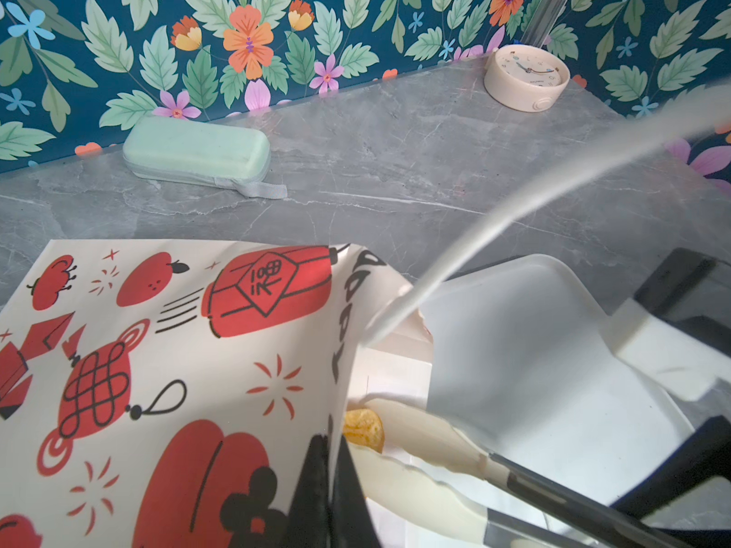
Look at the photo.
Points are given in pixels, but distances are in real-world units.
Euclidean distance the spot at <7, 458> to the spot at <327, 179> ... 0.370m.
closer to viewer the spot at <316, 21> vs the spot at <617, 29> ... The spot at <316, 21>.
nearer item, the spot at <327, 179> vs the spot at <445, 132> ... The spot at <327, 179>.
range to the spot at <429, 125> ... 0.498m.
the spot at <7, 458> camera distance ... 0.149m.
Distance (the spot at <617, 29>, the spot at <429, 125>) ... 0.401m.
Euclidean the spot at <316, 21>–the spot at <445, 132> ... 0.243m.
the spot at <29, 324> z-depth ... 0.209m.
